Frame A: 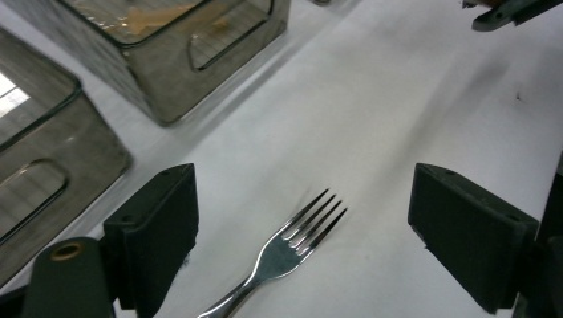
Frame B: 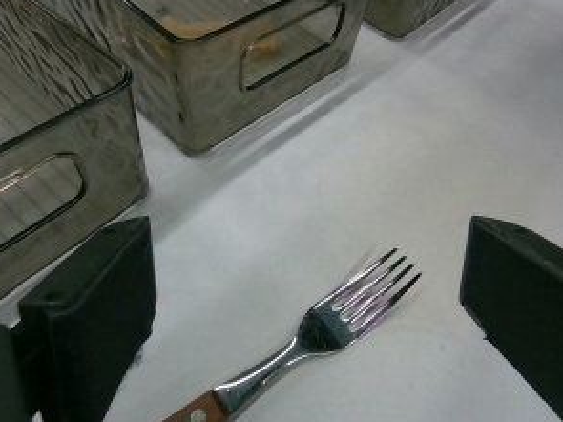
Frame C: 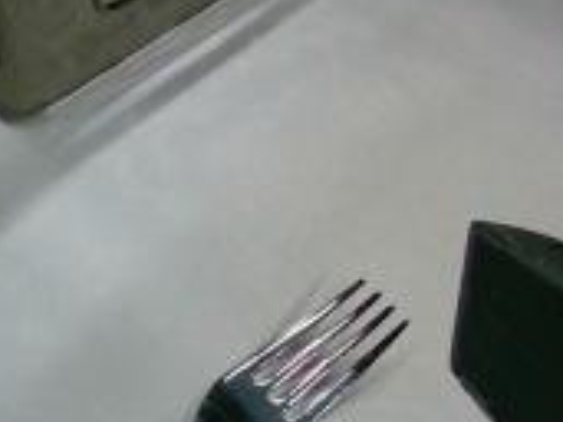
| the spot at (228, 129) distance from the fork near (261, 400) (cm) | 9.8 |
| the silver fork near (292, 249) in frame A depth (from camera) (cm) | 17.9 |
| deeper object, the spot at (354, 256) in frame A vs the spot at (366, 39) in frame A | spot at (366, 39) in frame A |
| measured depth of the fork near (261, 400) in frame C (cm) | 19.8 |
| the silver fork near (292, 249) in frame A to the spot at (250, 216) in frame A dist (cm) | 3.4 |
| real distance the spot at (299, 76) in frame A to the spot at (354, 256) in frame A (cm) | 14.9 |
